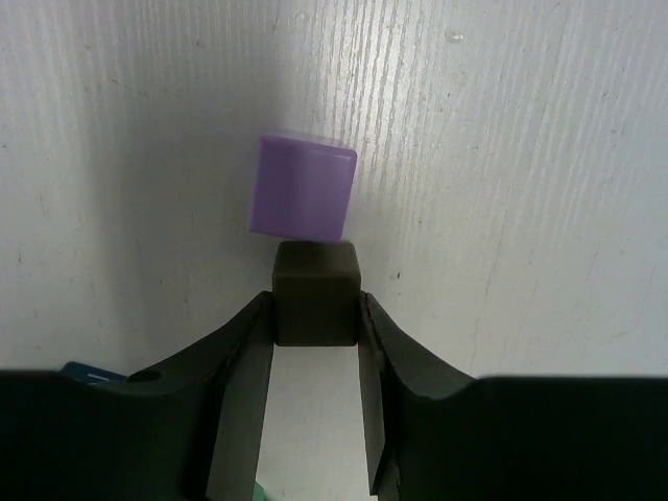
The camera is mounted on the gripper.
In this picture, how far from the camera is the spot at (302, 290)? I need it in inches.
It's about 5 inches away.
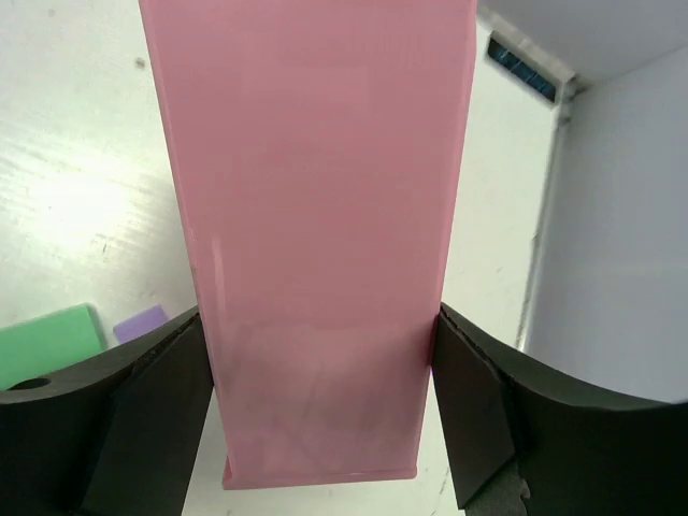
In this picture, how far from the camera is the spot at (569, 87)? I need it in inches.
It's about 20 inches away.
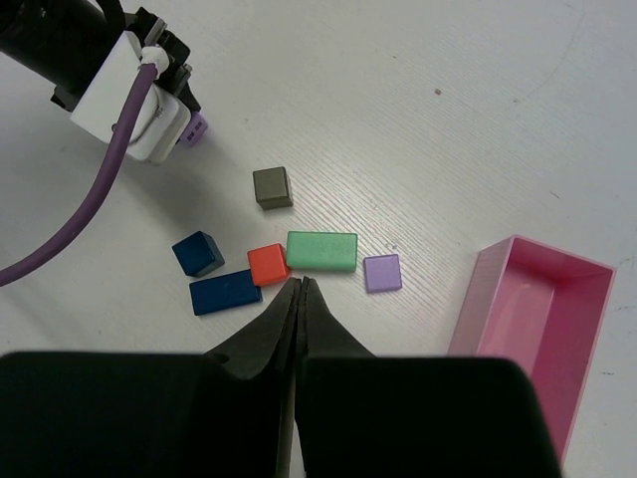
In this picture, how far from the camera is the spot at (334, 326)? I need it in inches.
It's about 4 inches away.
